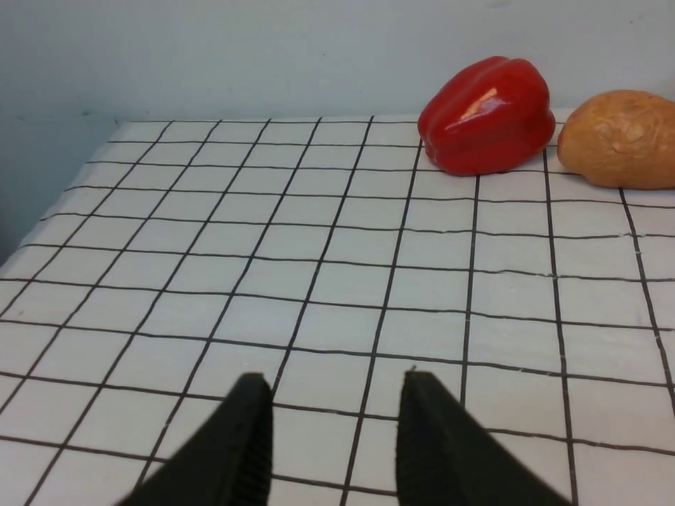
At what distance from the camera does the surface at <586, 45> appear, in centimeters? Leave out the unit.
50.8
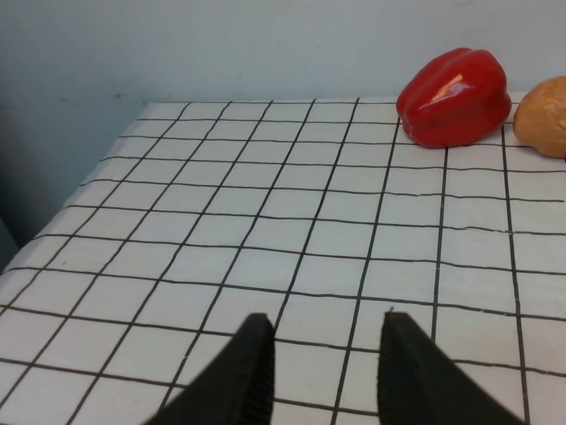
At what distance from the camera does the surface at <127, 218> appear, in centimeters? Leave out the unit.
43.0
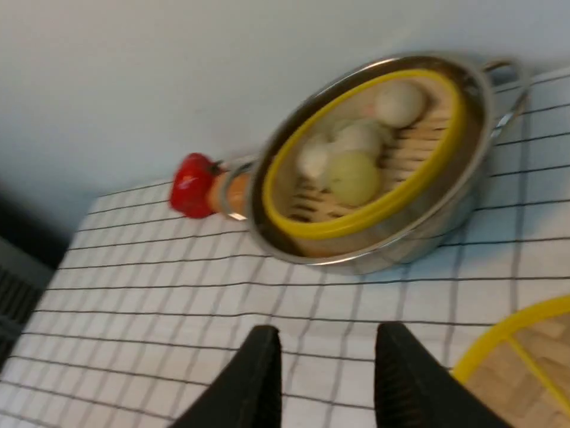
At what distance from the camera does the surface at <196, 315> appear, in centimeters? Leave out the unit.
63.5
